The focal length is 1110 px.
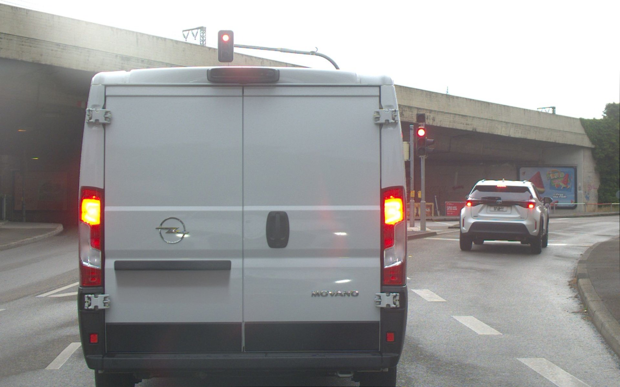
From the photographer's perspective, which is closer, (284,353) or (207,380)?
(284,353)

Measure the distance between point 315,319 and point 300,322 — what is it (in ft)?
0.31

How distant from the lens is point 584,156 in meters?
71.8

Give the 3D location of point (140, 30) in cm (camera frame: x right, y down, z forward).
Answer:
(-615, -582, 4073)

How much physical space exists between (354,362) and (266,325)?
0.57 m

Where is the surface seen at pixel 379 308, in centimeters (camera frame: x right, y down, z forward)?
(43, 72, 669)

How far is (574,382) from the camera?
856 cm

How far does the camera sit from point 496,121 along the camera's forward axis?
201ft

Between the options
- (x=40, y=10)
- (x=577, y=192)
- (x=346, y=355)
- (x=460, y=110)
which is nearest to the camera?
(x=346, y=355)

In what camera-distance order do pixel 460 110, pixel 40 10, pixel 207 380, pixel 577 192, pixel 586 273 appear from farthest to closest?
1. pixel 577 192
2. pixel 460 110
3. pixel 40 10
4. pixel 586 273
5. pixel 207 380

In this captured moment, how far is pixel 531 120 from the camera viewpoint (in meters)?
64.4

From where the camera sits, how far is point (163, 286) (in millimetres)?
6668

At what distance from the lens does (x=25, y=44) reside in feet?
120

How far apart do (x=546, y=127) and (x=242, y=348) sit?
61068mm

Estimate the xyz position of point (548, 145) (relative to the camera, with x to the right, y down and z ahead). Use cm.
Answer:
(1557, -281, 7161)

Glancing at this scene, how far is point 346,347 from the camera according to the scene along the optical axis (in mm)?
6658

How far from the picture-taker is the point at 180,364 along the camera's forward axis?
6.61 m

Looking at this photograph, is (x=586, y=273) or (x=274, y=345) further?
(x=586, y=273)

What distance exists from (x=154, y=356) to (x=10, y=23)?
31.5m

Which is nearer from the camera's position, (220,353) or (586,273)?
(220,353)

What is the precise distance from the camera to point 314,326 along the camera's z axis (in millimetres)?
6722

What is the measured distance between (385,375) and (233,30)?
98.9 feet

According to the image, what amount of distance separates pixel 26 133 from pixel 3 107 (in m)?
14.9
